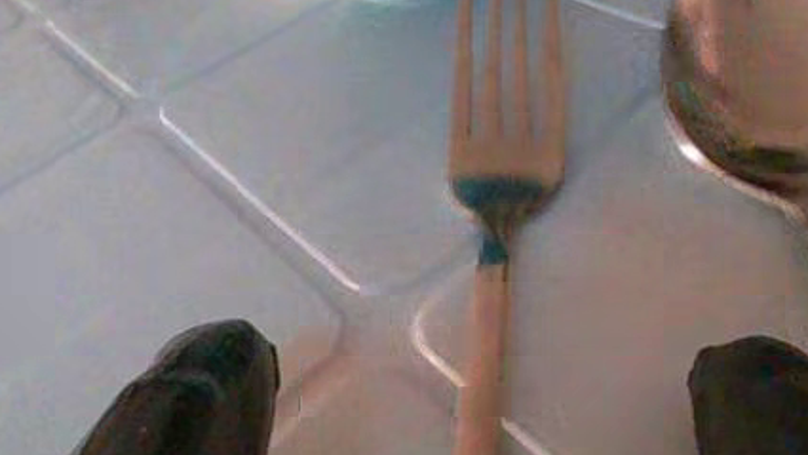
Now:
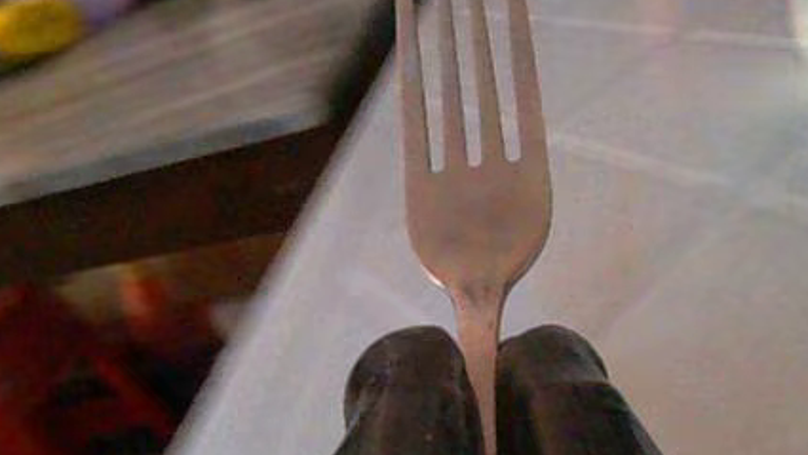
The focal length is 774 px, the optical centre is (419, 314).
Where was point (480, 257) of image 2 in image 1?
moved
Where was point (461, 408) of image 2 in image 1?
on the gripper
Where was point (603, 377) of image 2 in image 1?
on the gripper
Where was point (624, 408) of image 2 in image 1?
on the gripper
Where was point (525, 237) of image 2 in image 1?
moved
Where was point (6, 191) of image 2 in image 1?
out of view
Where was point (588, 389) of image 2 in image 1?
on the gripper
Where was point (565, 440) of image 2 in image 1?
on the gripper
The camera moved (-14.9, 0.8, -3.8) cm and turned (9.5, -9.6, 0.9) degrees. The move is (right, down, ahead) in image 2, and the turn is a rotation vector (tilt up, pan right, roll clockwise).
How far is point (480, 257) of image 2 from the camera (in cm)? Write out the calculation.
Match in image 1: it moved, so can't triangulate
Depth by eye ≈ 11.3 cm
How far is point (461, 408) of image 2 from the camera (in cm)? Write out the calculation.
Match in image 1: it moves with the camera, so can't triangulate
Depth by eye ≈ 7.5 cm
